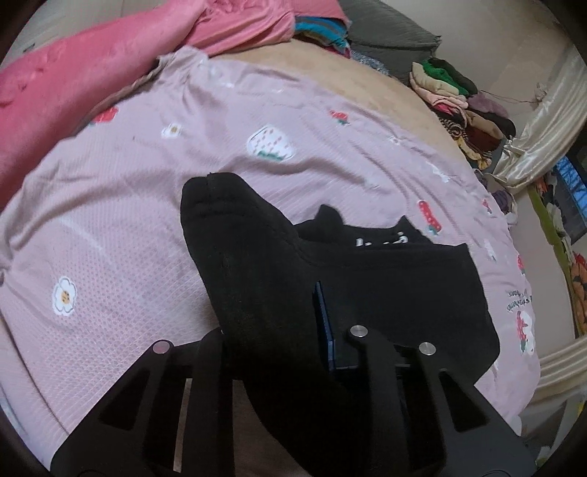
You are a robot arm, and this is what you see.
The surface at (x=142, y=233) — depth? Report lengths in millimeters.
166 millimetres

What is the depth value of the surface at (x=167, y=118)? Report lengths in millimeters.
267 millimetres

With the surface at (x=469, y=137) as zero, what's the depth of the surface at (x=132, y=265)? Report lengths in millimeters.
-1089 millimetres

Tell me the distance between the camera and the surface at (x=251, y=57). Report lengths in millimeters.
559 millimetres

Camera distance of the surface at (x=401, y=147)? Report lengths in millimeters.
460 millimetres

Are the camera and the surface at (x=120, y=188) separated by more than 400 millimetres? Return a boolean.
false

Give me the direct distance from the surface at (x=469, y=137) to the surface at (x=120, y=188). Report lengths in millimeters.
2014 millimetres

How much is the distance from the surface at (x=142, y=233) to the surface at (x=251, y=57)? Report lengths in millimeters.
692 millimetres

